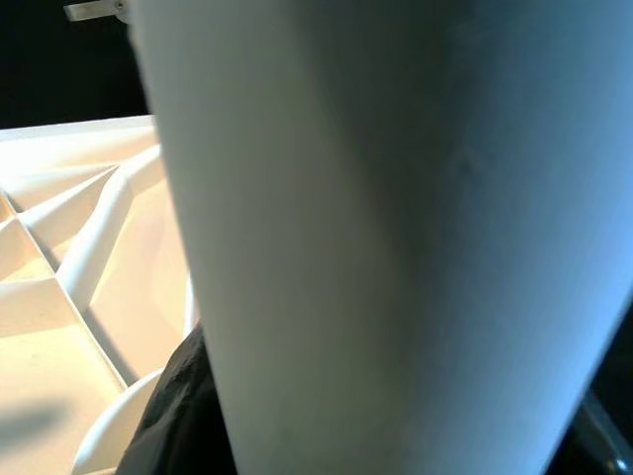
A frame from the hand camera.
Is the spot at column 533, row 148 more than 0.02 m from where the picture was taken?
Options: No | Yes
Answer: Yes
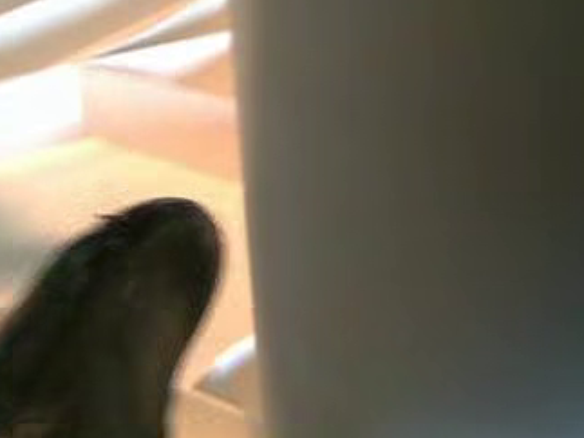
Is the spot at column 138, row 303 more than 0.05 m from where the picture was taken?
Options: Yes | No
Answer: Yes
